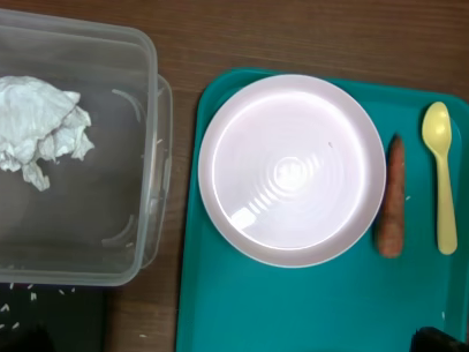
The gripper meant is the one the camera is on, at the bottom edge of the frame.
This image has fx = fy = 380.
How distant is the teal tray located at 294,335 from the gripper fingertips, in m?
Answer: about 0.313 m
How close are the fingertips to the yellow spoon located at 435,127, distance-wise, in m?
Answer: about 0.379 m
